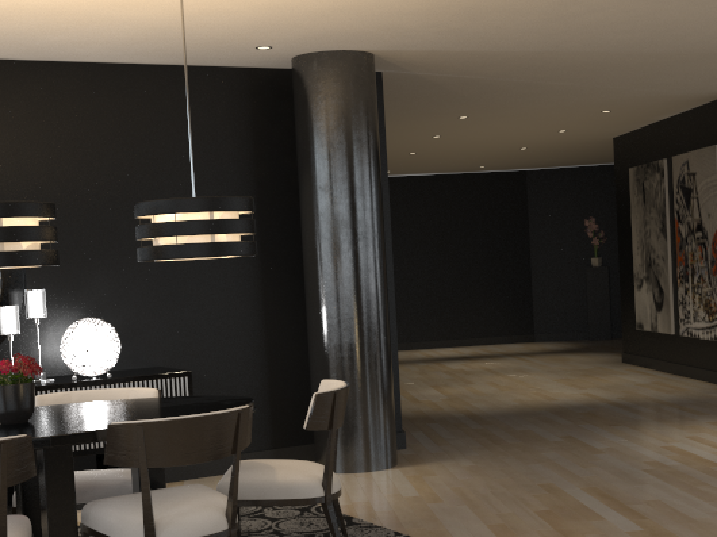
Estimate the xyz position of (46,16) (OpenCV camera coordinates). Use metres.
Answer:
(-1.63, -1.31, 6.35)

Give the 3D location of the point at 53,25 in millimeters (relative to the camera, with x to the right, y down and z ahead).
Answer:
(-1645, -1310, 6554)

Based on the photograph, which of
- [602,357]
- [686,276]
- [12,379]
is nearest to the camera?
[12,379]

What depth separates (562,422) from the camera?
31.3ft

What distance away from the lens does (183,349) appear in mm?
7906

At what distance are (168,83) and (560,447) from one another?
3.65m

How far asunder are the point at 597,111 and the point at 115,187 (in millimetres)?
5714

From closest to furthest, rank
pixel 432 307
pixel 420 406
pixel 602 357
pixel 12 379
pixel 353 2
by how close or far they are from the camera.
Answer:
1. pixel 12 379
2. pixel 353 2
3. pixel 420 406
4. pixel 602 357
5. pixel 432 307

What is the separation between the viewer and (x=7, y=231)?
15.7ft

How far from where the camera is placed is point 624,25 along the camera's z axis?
7.40 m

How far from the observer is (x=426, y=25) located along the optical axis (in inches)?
279

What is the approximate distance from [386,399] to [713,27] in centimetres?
318

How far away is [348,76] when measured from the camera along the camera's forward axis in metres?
7.75

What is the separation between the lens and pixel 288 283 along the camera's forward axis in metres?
8.27

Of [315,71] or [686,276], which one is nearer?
[315,71]

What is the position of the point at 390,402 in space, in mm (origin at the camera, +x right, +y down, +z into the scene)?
(212, 890, 7888)

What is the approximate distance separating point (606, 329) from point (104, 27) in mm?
13098

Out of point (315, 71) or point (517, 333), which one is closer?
point (315, 71)

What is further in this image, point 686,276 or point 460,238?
point 460,238

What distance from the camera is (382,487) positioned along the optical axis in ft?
23.5

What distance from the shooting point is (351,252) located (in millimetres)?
7741

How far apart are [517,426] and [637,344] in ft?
16.1

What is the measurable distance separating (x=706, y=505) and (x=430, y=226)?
12.8 meters
